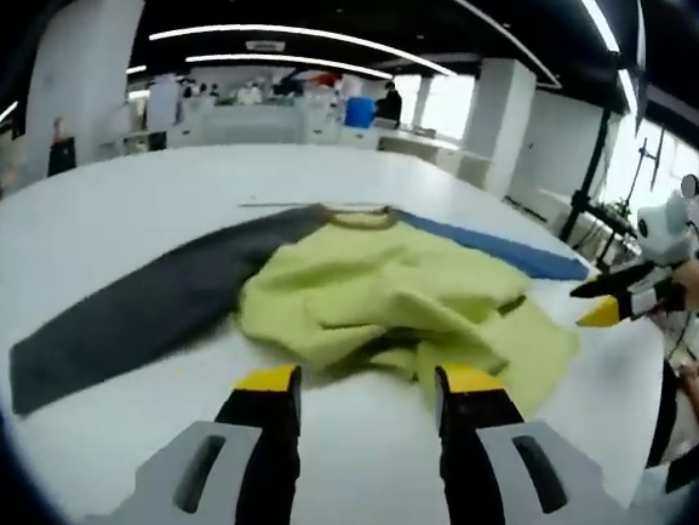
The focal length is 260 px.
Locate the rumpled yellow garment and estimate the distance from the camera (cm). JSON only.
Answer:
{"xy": [393, 296], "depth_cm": 16.3}

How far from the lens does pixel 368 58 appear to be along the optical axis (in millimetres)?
4787

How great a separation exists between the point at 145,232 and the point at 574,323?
1.923 ft

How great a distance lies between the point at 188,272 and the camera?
0.22 m

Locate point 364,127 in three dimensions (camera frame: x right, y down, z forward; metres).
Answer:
(0.133, -1.384, 2.396)

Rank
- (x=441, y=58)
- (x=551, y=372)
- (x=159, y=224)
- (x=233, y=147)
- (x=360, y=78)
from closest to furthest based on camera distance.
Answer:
(x=551, y=372)
(x=159, y=224)
(x=233, y=147)
(x=441, y=58)
(x=360, y=78)

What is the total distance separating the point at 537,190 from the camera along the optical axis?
3569 millimetres

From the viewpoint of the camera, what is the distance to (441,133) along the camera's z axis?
15.187 ft

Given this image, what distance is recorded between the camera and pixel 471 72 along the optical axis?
3.70 meters

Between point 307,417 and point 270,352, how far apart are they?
0.06 metres

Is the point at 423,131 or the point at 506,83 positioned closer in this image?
the point at 506,83

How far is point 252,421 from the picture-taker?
6.5cm

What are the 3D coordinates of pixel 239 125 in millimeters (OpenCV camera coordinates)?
(-440, -531, 840)

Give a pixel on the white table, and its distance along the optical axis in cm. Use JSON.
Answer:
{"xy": [150, 193], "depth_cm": 37.9}

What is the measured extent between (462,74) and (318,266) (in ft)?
19.22

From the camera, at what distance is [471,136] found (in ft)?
12.02

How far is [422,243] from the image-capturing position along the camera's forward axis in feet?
1.09

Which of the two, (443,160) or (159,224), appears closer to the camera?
(159,224)

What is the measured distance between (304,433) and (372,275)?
0.16 meters
